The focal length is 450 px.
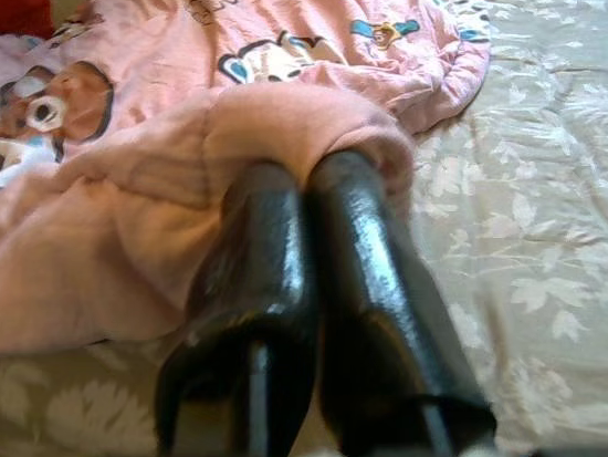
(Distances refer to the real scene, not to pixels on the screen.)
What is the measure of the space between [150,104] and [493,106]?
0.450m

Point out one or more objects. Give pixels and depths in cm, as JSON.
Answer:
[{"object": "pink blanket", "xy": [301, 123], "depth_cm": 8.7}]

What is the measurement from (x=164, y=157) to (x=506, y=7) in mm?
854

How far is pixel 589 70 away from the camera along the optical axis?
651 millimetres

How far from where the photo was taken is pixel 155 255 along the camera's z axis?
111 millimetres

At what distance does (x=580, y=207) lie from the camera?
1.581 ft

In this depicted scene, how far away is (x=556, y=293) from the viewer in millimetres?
413

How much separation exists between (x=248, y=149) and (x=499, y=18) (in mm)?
809

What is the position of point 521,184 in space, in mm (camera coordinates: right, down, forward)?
(245, -50, 500)

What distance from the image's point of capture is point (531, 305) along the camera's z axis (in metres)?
0.404

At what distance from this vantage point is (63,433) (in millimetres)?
363

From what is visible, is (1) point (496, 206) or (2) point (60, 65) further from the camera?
(2) point (60, 65)

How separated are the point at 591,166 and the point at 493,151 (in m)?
0.113

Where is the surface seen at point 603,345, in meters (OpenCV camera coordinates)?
(0.253, 0.099, 0.382)

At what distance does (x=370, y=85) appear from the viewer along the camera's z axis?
520mm

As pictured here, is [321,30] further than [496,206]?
Yes

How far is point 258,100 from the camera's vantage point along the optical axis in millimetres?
98
